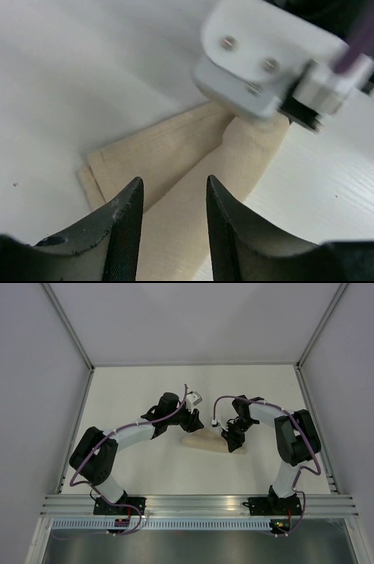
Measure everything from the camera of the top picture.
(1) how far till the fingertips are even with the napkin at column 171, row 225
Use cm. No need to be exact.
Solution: The napkin at column 171, row 225 is 2 cm ahead.
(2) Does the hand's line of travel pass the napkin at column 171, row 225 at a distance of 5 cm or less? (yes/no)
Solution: No.
